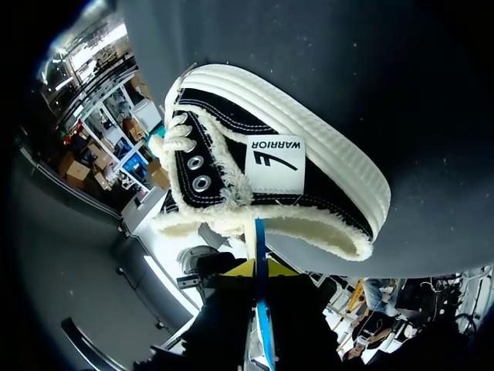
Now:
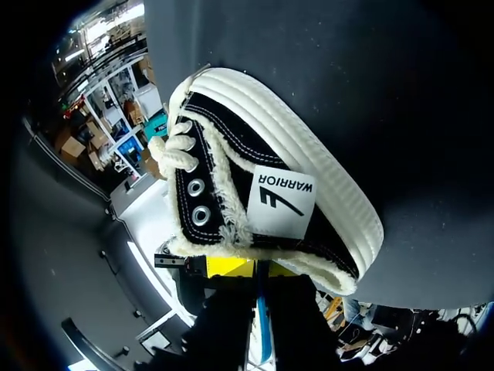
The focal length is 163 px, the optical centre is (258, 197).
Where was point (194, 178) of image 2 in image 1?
[194, 156]
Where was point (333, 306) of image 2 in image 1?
[355, 296]
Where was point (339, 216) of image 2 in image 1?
[335, 170]
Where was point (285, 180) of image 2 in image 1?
[274, 142]
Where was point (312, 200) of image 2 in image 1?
[303, 154]
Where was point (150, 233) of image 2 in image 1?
[165, 244]
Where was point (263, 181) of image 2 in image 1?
[256, 146]
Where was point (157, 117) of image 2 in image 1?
[157, 129]
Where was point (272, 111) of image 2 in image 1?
[257, 90]
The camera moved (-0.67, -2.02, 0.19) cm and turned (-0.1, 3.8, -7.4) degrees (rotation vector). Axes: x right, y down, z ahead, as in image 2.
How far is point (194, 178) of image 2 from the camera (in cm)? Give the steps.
Same point in image 1: (194, 156)
Lens distortion: too large to triangulate
Depth by eye ≈ 9.3 cm
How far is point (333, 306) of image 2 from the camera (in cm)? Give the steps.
Same point in image 1: (355, 296)
Lens distortion: too large to triangulate
Depth by eye ≈ 210.8 cm
